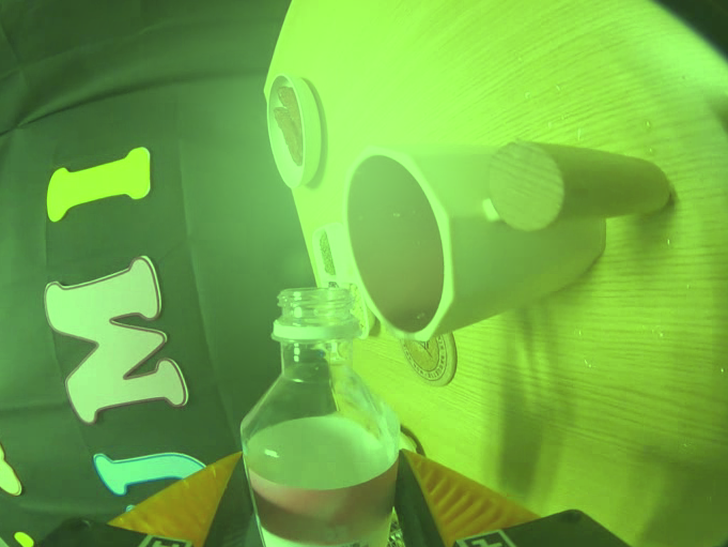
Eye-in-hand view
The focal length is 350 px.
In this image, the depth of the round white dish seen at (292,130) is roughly 506 millimeters.
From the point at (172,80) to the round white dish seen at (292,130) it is 596 millimeters.
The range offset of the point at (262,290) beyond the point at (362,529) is 600 millimeters.
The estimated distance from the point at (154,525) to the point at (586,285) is 237 millimeters.
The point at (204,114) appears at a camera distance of 745 millimeters.
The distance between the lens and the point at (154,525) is 64 millimeters.
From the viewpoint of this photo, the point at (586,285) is 175 millimeters away.
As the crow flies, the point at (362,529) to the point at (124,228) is 781 millimeters.
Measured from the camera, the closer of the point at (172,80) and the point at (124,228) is the point at (124,228).
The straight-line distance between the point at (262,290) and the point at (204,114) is 553 millimeters.
